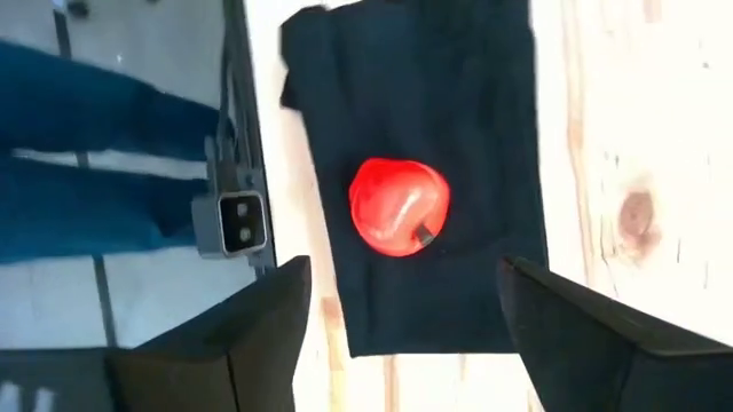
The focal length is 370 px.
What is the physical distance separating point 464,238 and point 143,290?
1603 millimetres

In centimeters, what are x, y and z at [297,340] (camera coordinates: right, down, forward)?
(-1.9, 3.3, 9.2)

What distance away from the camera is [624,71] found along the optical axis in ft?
0.677

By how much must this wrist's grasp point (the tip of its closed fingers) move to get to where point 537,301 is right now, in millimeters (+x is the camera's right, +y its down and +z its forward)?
(26, 3, -26)

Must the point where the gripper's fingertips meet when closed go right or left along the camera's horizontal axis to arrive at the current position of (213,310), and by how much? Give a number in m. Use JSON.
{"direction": "left", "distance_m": 0.041}

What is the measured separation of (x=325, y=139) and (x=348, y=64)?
4.9cm

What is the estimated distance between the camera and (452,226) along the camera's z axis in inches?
9.26

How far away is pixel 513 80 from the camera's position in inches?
8.65

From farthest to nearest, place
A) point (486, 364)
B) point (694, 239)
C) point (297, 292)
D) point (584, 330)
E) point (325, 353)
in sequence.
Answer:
point (325, 353), point (486, 364), point (694, 239), point (297, 292), point (584, 330)

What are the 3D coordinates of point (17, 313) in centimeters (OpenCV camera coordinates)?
(-157.6, 46.7, 163.4)

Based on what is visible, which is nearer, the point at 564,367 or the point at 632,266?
the point at 564,367

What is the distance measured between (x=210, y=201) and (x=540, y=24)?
0.233 metres

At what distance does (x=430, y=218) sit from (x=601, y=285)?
11.2 centimetres

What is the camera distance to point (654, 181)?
0.207m

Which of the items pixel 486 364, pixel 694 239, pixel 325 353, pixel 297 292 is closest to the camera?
pixel 297 292

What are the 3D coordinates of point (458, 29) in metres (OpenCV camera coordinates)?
(0.051, -0.108, 0.224)

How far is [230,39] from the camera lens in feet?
0.951

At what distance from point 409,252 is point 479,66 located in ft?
0.390

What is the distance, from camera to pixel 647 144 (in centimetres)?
20.6

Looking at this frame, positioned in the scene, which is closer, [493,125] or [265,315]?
[265,315]

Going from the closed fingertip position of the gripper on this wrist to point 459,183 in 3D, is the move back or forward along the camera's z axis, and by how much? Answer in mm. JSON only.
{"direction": "forward", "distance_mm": 123}

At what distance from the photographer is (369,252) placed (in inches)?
9.81

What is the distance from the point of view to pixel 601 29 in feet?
0.683

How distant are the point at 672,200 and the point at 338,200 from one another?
19.4 cm

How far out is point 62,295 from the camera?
1.532m

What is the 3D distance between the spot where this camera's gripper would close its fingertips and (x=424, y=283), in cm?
13.8

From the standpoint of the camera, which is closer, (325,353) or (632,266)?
(632,266)
